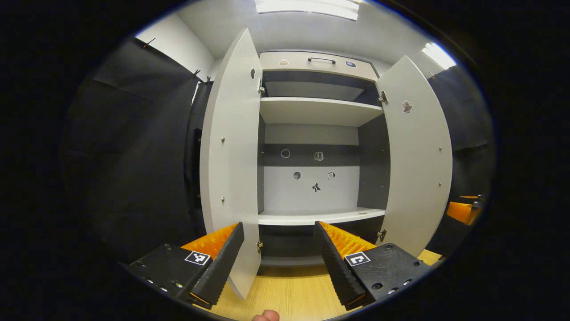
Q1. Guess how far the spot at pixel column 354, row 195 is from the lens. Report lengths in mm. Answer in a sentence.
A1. The depth of the spot at pixel column 354, row 195 is 628 mm.

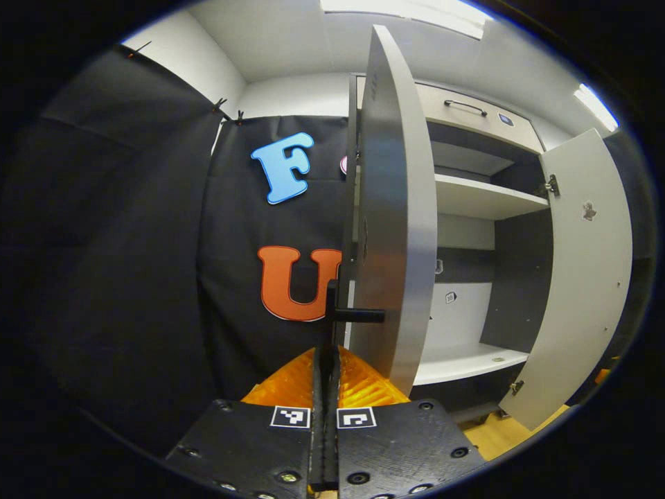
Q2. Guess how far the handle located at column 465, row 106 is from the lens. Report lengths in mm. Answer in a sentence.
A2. The depth of the handle located at column 465, row 106 is 314 mm.

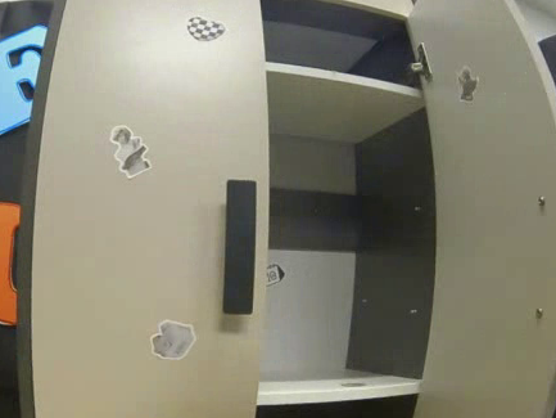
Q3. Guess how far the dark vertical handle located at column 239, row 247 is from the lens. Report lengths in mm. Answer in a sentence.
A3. The depth of the dark vertical handle located at column 239, row 247 is 388 mm.

